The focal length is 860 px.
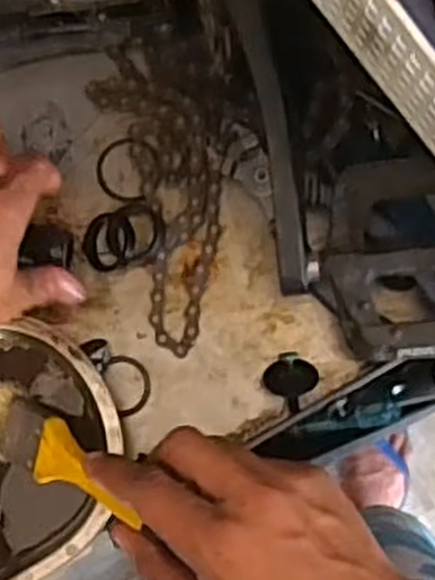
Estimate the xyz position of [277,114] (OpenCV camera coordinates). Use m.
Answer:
(0.032, -0.094, 0.470)

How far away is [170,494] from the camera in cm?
38.0

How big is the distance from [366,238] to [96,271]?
0.161 metres

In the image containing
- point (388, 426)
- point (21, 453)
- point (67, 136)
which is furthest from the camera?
point (388, 426)

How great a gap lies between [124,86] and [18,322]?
0.527 feet

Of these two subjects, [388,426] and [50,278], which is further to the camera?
[388,426]

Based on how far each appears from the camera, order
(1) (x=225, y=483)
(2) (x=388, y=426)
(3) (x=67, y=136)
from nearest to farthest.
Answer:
(1) (x=225, y=483)
(3) (x=67, y=136)
(2) (x=388, y=426)

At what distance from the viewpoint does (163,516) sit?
0.377 metres

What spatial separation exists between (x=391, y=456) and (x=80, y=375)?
883mm

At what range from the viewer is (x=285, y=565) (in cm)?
36.4

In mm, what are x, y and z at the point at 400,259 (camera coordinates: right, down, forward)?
(99, -16, 477)

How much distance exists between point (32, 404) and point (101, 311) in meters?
0.072

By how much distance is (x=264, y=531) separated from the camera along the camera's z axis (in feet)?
1.203

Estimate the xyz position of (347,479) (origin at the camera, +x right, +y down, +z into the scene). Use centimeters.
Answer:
(18.6, 27.3, 125.8)

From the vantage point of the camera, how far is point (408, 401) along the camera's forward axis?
0.610 metres

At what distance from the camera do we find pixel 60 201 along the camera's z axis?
0.532 m

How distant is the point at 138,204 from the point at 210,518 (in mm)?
217

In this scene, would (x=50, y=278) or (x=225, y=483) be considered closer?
(x=225, y=483)

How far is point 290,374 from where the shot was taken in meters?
0.500

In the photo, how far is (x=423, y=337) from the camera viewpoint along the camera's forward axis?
0.476m

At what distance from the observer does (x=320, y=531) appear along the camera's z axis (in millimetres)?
381

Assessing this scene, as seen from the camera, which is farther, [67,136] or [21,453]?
[67,136]

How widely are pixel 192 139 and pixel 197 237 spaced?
2.35 inches
